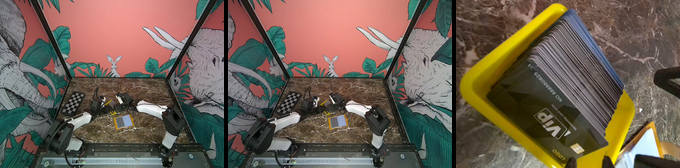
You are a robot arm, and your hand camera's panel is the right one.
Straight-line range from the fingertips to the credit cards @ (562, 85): 52 mm.
